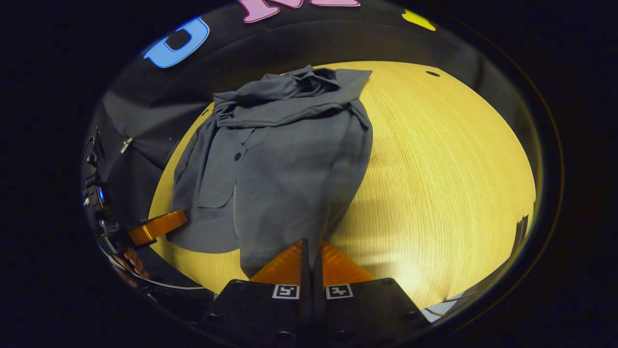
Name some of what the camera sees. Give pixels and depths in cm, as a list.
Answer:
- round wooden table (434, 169): 15.0 cm

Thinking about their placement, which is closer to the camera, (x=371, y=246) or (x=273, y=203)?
(x=371, y=246)

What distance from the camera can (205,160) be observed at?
25.4cm

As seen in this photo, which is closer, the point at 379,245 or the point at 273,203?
the point at 379,245

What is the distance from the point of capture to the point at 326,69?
0.25m

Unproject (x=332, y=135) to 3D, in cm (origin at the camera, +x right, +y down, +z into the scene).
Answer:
(3.3, -7.1, 21.5)

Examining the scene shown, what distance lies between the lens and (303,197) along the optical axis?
0.571 feet

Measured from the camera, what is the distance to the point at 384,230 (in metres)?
0.14

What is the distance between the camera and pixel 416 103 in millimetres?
218

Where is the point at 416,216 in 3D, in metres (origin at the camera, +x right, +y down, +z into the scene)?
(0.115, 0.047, 0.133)

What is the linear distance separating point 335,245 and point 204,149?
31.2 centimetres

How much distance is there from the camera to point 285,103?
0.31 metres

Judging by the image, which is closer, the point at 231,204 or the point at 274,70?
the point at 231,204

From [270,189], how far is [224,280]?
0.548 ft

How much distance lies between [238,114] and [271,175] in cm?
26.6

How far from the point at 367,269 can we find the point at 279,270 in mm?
91

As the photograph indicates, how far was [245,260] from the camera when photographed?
142mm

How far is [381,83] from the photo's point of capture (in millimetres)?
280
